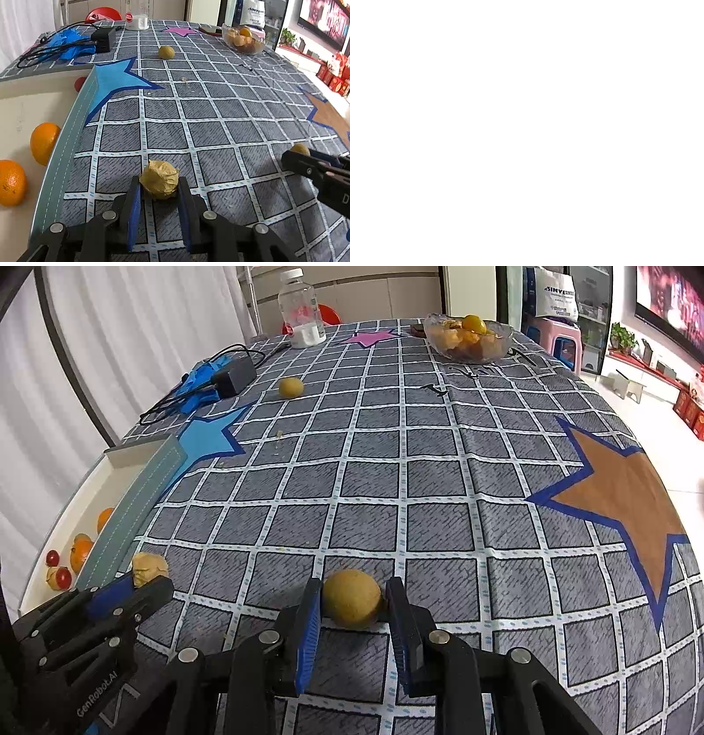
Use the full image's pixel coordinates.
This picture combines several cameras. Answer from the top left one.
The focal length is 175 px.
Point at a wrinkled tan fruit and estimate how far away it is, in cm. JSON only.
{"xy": [159, 178], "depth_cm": 10.6}
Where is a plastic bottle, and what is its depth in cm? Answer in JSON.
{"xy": [137, 9], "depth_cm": 37.5}
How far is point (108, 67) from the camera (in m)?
0.252
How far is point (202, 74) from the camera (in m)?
0.250
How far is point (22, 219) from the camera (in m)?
0.095
